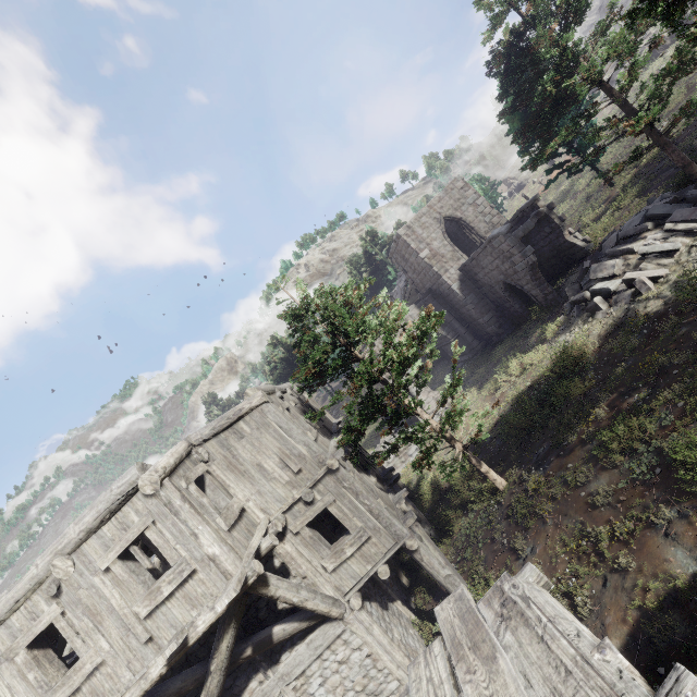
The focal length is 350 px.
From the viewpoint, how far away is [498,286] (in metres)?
20.7

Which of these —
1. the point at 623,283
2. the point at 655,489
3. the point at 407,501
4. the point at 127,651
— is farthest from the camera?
the point at 407,501

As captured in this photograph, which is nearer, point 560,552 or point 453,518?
point 560,552

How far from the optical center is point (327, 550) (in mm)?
9023

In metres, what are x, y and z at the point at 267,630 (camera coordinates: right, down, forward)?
(-1.88, 6.54, 8.09)

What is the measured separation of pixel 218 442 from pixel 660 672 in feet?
31.0

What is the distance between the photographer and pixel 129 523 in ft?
23.0

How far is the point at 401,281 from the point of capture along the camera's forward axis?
36.1m

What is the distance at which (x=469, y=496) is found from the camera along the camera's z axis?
13.6 meters

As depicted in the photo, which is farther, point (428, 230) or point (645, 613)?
point (428, 230)

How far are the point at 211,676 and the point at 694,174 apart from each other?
21.5m

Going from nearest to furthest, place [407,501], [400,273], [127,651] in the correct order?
1. [127,651]
2. [407,501]
3. [400,273]

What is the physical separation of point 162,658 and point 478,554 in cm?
880

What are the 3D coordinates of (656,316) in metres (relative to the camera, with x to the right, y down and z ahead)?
(9.19, -0.96, 10.41)

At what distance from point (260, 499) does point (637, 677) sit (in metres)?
8.34

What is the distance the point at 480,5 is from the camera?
1371 centimetres

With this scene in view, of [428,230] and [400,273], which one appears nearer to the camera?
[428,230]

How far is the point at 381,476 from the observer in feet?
47.8

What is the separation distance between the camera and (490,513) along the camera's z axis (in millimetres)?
11508

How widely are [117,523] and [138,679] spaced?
9.33 ft

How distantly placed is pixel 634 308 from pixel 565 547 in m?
8.38

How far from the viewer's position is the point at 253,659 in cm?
854

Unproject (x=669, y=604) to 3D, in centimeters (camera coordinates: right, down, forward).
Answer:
(508, 406, 552)
